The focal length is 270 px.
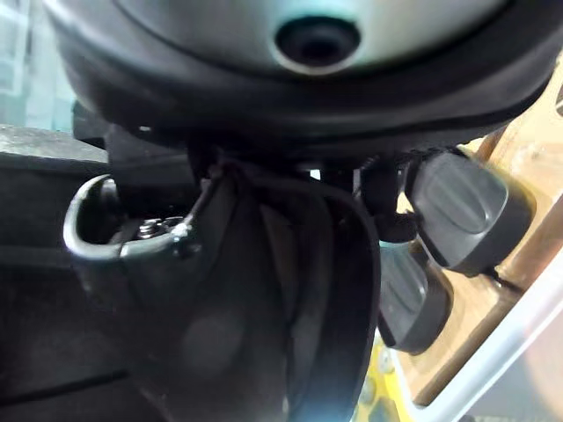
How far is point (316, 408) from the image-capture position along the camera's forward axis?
4.19 inches

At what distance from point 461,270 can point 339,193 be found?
0.28 m

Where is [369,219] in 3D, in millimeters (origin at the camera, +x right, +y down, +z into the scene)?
(31, 1, 99)

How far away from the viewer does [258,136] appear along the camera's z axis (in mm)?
65

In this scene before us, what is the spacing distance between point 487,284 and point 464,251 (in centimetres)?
4.1

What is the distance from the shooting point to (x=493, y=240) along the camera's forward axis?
0.902ft

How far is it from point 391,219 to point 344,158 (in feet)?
0.20

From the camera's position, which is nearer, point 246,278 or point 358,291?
point 246,278

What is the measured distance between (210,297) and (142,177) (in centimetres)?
3.5

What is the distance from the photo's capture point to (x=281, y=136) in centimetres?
6.4

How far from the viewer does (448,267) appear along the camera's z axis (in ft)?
1.02

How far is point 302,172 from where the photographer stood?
88mm

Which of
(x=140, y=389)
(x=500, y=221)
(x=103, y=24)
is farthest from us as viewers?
(x=500, y=221)

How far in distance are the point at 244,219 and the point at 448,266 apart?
31.2cm

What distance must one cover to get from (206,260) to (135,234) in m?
0.02

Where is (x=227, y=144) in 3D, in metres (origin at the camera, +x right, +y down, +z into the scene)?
(-0.016, -0.019, 0.070)

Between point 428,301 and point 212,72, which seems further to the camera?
point 428,301

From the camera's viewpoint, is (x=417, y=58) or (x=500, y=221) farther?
(x=500, y=221)

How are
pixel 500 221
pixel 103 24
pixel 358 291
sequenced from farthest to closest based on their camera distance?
pixel 500 221 > pixel 358 291 > pixel 103 24

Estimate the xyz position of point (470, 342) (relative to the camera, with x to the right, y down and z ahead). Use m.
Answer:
(0.206, 0.143, 0.298)

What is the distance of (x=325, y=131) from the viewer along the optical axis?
0.200ft

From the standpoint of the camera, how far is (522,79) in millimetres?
54

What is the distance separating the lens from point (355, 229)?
3.95 inches
